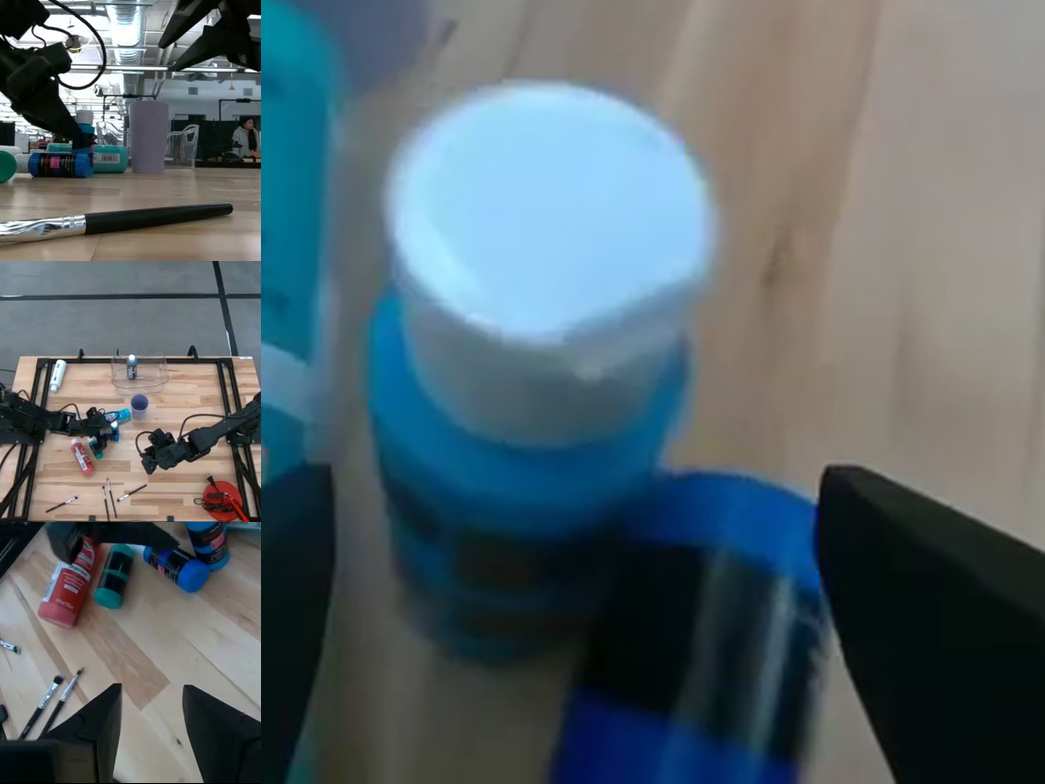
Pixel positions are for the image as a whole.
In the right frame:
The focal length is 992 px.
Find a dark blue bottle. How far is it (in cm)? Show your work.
Location: (679, 678)
Opposite edges: (586, 661), (815, 701)
Size in pixels = √((815 − 586)² + (701 − 661)²) = 232 px
Actual size ≈ 3.1 cm
Distance = focal length × actual size ÷ size in pixels = 992 × 3.1 ÷ 232 = 13.3 cm
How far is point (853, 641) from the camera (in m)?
0.098
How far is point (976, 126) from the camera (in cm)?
22.2
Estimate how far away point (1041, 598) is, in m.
0.074
